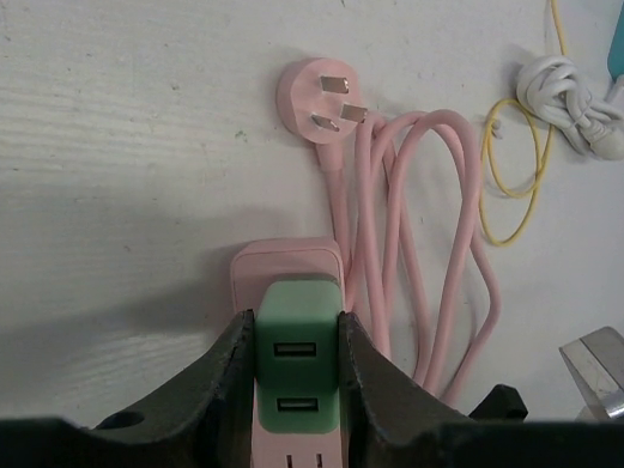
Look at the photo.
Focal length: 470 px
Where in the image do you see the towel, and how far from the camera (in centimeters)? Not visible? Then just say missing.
missing

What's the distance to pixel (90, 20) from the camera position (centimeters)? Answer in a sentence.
The image puts pixel (90, 20) at a depth of 15.9 centimetres.

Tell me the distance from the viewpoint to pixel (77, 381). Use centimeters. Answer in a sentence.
Relative to the camera, pixel (77, 381) sits at a depth of 16.6 centimetres.

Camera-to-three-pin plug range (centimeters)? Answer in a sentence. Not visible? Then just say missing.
The range from the camera to the three-pin plug is 21.3 centimetres.

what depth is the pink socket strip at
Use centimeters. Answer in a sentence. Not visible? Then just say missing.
The pink socket strip is at a depth of 17.1 centimetres.

